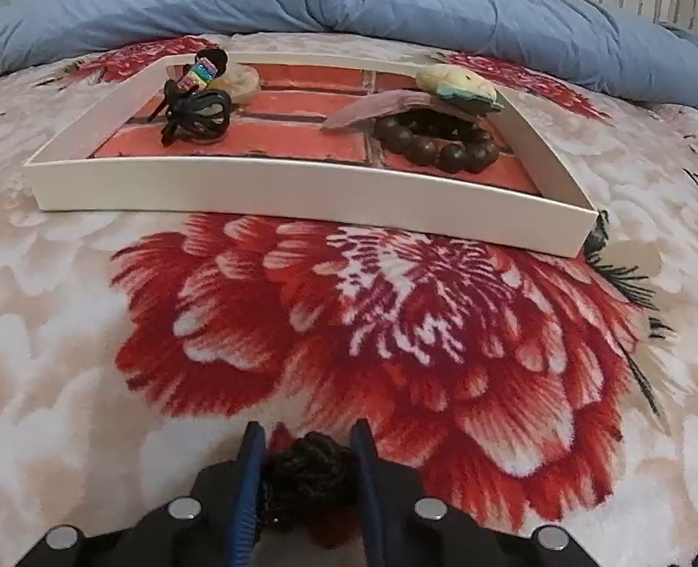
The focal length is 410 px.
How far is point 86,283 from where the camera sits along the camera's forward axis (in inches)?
6.25

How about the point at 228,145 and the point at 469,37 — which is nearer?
the point at 228,145

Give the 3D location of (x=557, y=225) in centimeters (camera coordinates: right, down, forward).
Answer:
(11.4, -3.3, 20.2)

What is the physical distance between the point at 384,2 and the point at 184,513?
29.07 inches

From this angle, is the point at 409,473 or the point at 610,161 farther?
the point at 610,161

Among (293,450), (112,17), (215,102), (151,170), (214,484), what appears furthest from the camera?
(112,17)

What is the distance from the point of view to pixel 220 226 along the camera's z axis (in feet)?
0.638

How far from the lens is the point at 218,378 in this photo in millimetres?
136

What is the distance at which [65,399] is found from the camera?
0.392 feet

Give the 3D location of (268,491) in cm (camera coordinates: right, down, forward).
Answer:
(-2.0, 5.5, 9.7)

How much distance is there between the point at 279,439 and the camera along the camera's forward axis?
0.124 meters

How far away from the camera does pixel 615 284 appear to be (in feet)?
0.689

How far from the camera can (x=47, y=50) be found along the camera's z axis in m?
0.536

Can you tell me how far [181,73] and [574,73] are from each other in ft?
2.231

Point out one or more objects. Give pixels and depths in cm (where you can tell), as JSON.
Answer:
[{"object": "dark knotted cord", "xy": [309, 471]}, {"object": "floral blanket", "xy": [405, 340], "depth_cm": 15.8}, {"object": "brown bead bracelet", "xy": [437, 139]}]

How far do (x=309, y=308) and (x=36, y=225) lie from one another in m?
0.171

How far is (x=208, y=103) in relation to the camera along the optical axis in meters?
0.249

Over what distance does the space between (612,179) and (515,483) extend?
31.2cm
